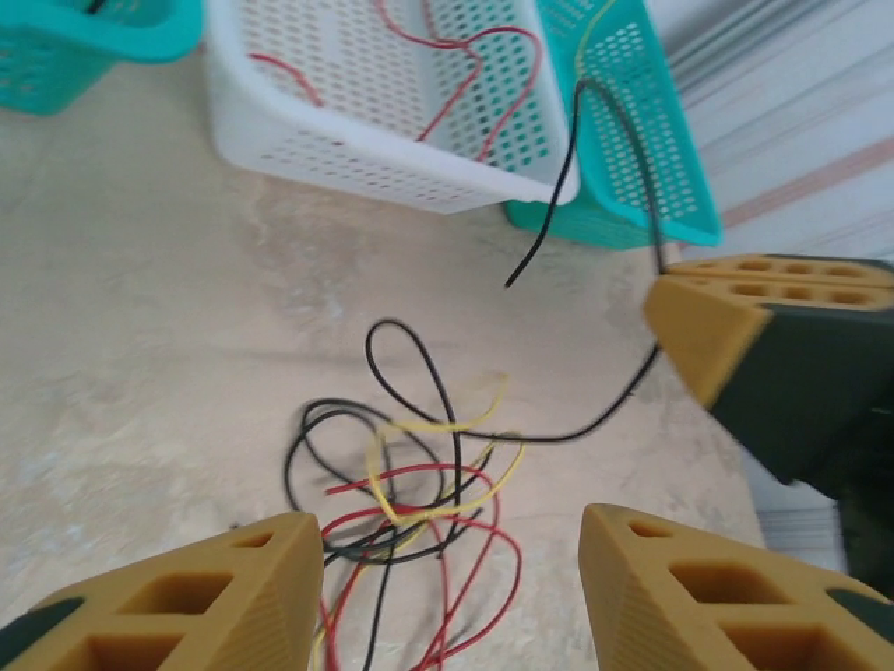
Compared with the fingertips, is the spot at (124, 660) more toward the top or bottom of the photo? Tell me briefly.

The spot at (124, 660) is closer to the bottom edge than the fingertips.

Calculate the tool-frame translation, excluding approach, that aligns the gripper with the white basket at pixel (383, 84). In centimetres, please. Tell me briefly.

Go 5.1 centimeters to the left and 5.9 centimeters up.

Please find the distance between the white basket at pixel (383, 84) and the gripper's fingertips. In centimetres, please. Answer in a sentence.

The distance separating the white basket from the fingertips is 42.1 centimeters.

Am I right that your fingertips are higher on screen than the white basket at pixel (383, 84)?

No.

